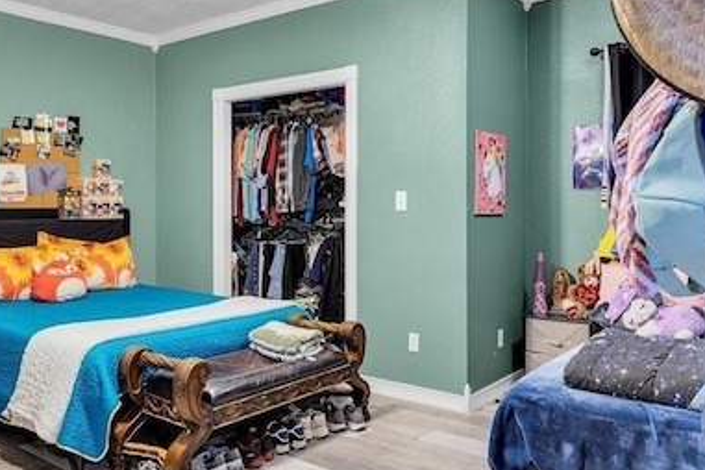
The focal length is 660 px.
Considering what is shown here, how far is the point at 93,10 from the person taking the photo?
178 inches

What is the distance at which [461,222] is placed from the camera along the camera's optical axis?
3731 millimetres

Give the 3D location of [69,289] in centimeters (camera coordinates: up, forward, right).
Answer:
(-32, 395, -170)

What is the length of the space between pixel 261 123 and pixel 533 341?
2618 millimetres

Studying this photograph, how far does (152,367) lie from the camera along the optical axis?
283cm

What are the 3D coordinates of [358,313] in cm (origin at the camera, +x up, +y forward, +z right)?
(-49, 420, 3)

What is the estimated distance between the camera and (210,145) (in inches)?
193

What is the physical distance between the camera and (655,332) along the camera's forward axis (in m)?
2.98

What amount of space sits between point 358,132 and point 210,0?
138 centimetres

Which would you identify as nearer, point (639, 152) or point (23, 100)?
point (639, 152)

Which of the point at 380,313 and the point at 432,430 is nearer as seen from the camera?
the point at 432,430

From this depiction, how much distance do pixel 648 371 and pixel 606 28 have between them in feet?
8.17

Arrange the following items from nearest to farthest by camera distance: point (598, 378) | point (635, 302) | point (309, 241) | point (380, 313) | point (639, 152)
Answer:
point (639, 152), point (598, 378), point (635, 302), point (380, 313), point (309, 241)

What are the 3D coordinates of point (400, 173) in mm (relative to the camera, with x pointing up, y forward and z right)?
(377, 3970, 287)

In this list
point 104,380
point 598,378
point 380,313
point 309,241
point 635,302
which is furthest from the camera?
point 309,241

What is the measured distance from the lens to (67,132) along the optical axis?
466cm

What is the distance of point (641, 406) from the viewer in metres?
2.19

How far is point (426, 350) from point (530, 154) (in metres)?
1.50

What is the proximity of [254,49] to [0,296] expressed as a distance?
7.52 ft

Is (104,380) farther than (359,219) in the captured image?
No

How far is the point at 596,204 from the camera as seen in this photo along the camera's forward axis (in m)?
4.11

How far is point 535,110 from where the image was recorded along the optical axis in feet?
14.2

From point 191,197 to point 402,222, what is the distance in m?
1.92
